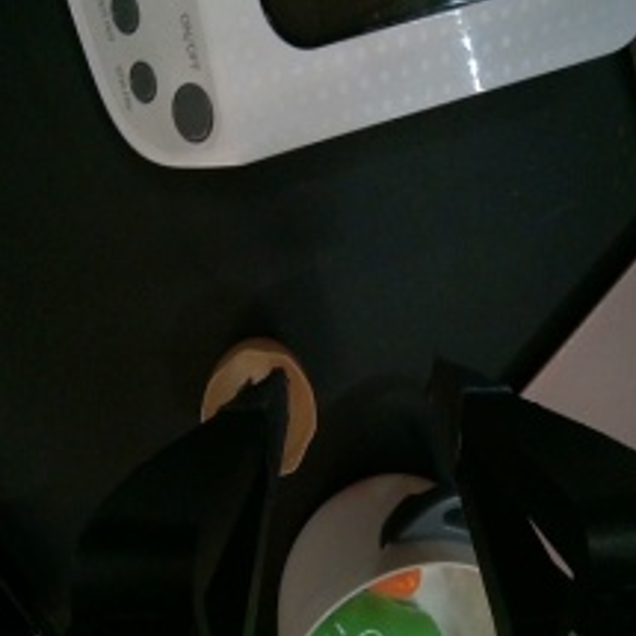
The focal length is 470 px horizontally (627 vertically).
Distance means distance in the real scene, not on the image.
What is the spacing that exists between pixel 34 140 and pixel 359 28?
0.11m

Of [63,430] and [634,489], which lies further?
[63,430]

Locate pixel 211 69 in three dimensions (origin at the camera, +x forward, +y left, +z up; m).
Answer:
(0.138, 0.031, 0.055)

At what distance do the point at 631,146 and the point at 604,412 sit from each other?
99mm

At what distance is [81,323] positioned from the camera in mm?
184

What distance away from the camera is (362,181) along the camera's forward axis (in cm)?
18.4

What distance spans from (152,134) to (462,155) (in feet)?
0.38

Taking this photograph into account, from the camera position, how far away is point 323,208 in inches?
7.26

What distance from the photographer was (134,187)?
0.17m

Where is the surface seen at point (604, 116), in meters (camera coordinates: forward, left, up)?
(0.189, -0.120, 0.063)

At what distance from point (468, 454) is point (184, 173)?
123 mm

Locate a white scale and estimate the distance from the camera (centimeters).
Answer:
(338,42), 14.1 centimeters

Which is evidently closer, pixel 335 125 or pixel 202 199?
pixel 335 125

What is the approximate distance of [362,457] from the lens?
0.22m

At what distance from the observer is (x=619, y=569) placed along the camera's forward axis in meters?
0.07

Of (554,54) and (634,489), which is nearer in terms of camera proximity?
(634,489)

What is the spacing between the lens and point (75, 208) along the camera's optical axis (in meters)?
0.17

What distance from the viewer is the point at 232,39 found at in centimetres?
13.6
